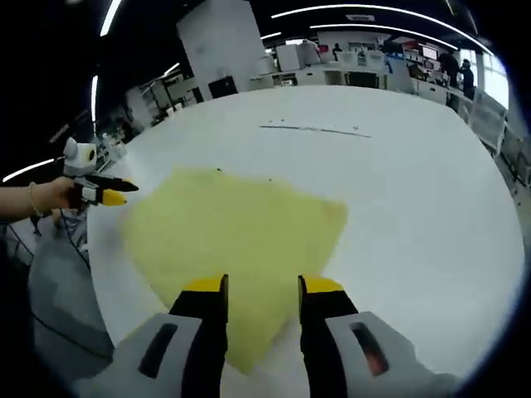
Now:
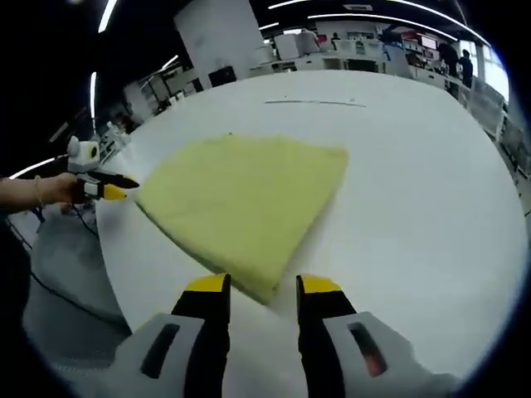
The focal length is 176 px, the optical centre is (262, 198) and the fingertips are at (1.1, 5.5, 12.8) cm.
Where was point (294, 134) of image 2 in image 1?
[288, 176]
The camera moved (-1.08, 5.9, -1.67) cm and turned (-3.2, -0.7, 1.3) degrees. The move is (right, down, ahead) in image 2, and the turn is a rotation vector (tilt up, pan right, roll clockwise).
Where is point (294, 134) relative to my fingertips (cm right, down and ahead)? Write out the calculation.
Match in image 1: (288, 176)
Lens distortion: too large to triangulate
Depth ≈ 28.8 cm
Right of the camera ≈ 5.6 cm
Down from the camera ≈ -11.1 cm
Offset = (right, down, depth) − fingertips = (5.6, -11.1, 28.8) − (1.1, 5.5, 12.8) = (4.5, -16.6, 16.0) cm
Would closing now pinch that exact spot? no
